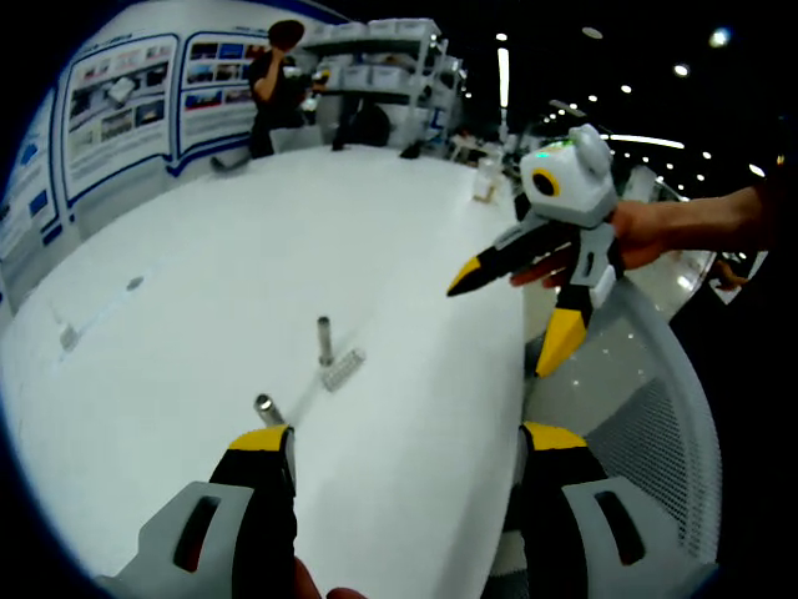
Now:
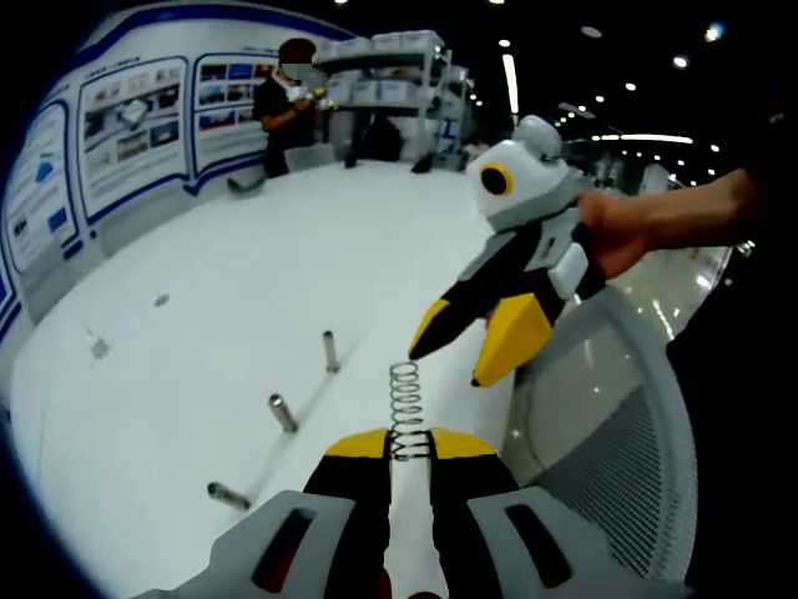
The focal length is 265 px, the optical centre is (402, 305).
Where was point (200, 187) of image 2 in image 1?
[182, 169]
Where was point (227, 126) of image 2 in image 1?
[213, 106]
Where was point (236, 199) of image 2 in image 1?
[220, 178]
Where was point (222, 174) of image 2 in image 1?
[205, 155]
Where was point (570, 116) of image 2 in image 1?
[560, 113]
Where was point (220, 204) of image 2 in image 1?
[202, 183]
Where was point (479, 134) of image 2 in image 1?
[466, 125]
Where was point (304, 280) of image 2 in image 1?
[292, 261]
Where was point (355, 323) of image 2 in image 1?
[350, 310]
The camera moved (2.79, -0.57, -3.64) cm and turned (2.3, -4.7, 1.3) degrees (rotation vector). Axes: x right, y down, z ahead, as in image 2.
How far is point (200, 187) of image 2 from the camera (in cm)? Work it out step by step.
In image 1: (182, 169)
Lens distortion: too large to triangulate
Estimated depth: about 156.9 cm
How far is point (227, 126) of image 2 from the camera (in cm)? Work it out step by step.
In image 1: (213, 106)
Lens distortion: too large to triangulate
Estimated depth: about 150.6 cm
